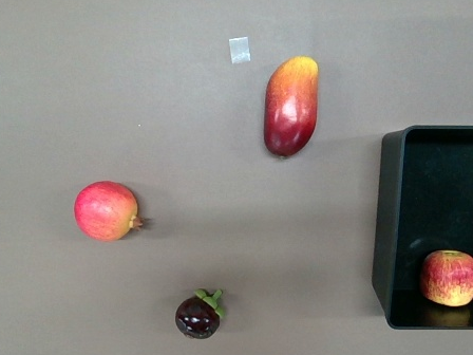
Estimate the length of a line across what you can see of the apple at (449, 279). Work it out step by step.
Physical size ≈ 7.1 cm
Endpoints: (449, 250), (449, 305)
Apparent size = 305 - 250 = 55 px
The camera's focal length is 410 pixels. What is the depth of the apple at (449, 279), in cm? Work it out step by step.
Depth = focal length · physical size / apparent size = 410 · 7.1 / 55 = 52.9 cm
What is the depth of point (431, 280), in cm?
53.8
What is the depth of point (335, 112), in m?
0.532
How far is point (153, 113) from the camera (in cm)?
53.7
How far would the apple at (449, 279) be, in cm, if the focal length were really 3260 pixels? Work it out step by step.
Depth = focal length · physical size / apparent size = 3260 · 7.1 / 55 = 420.8 cm
